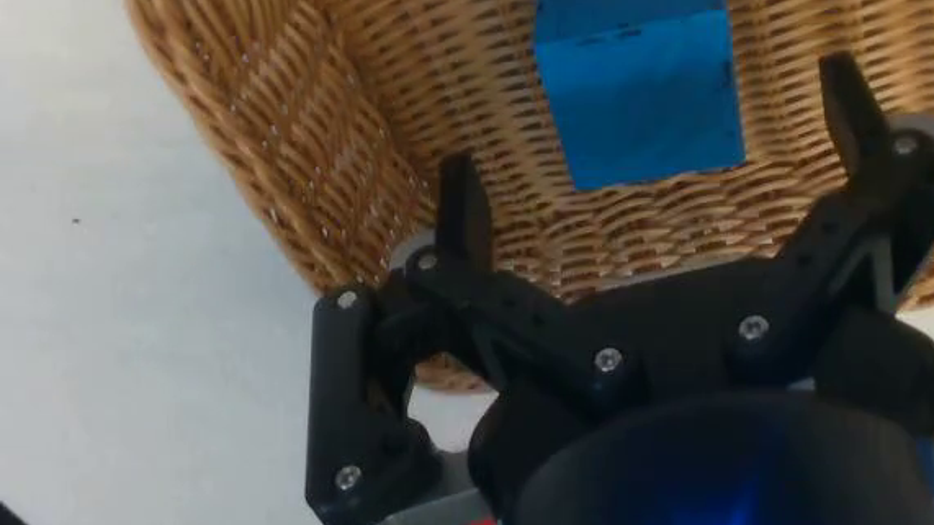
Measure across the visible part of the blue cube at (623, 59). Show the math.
True size ~ 4.8 cm
Edges: (540, 74), (731, 41)
Size in the image = sqrt((731 - 540)**2 + (74 - 41)**2) = 194 px
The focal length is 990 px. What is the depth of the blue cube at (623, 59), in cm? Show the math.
Depth = focal length * true size / size in the image = 990 * 4.8 / 194 = 24.5 cm
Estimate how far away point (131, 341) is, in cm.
44.8
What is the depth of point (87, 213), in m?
0.395
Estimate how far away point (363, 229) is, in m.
0.328
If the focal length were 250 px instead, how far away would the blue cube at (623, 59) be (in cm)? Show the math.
Depth = focal length * true size / size in the image = 250 * 4.8 / 194 = 6.2 cm
